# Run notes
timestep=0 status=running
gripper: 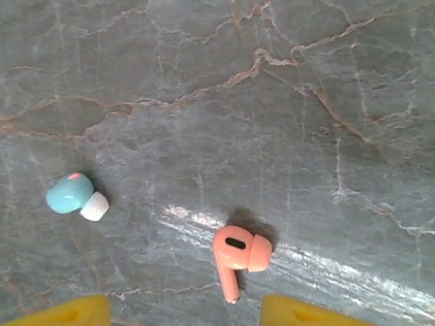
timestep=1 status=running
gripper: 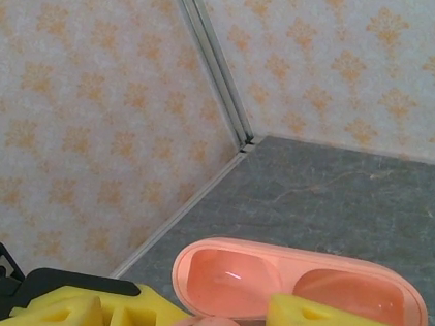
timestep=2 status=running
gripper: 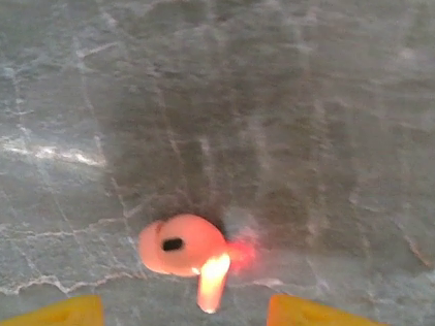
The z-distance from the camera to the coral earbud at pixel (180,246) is 101 mm.
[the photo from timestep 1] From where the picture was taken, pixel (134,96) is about 755 mm away.
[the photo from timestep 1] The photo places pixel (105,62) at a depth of 703 mm.
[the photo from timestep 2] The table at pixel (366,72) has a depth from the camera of 91 mm.
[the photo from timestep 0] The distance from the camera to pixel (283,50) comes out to 136 mm.
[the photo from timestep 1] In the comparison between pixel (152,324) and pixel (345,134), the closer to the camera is pixel (152,324).
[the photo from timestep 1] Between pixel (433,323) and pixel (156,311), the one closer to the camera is pixel (156,311).
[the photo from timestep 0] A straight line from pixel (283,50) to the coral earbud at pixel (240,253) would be 71 mm long.
